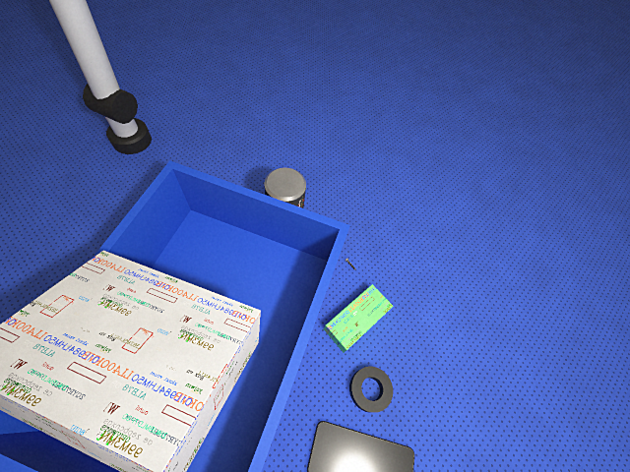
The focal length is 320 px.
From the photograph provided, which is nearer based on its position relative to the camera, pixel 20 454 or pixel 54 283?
pixel 20 454

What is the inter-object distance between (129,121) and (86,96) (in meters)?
0.072

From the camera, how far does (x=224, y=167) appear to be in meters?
0.659

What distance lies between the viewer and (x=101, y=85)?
0.532 m

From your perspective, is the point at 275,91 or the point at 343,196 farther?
the point at 275,91

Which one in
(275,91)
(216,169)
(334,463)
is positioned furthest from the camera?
(275,91)

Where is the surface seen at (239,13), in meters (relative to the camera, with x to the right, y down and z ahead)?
(-0.218, -0.644, 0.929)

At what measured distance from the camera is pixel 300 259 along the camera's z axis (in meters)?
0.574

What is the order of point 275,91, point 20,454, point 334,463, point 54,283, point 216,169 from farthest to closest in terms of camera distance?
point 275,91 → point 216,169 → point 54,283 → point 334,463 → point 20,454

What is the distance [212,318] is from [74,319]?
134 mm

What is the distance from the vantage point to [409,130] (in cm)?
76.4

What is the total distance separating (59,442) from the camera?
40.6cm

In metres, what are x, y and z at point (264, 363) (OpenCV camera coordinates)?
(-0.077, 0.193, 0.486)

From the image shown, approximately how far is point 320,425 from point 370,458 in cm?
7.9

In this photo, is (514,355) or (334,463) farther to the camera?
(514,355)

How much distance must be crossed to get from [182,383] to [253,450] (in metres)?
0.213

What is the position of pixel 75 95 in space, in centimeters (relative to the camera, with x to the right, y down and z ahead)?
(-53.2, -31.1, 71.3)

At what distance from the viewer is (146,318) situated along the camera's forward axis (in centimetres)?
33.8

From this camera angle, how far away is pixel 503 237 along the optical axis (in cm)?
64.3

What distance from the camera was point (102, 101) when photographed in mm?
553

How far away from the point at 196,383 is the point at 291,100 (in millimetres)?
667

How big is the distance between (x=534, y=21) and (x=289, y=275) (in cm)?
122.0

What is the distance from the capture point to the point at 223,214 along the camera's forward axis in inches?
22.39
